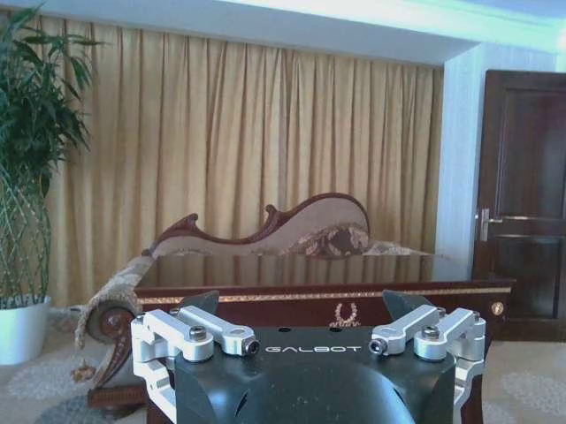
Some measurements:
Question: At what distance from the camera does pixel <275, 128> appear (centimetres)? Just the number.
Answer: 307.7

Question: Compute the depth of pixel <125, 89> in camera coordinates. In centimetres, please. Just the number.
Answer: 279.6

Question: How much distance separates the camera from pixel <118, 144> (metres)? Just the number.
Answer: 2.815

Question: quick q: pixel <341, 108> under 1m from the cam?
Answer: No

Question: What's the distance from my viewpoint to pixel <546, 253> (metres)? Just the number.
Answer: 2.610

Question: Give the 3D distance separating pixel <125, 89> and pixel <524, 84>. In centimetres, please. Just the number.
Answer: 305.2

